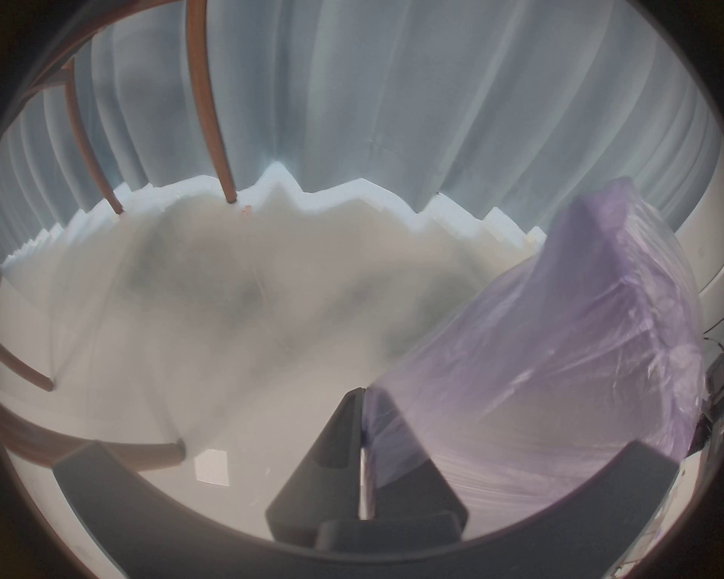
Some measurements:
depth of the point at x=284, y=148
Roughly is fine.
About 13 in from the camera.
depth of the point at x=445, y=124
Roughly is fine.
About 9 in from the camera.
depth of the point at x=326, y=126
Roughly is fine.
About 10 in from the camera.
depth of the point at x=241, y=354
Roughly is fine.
About 8 in from the camera.
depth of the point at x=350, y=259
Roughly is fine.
About 13 in from the camera.
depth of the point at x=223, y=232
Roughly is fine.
About 12 in from the camera.
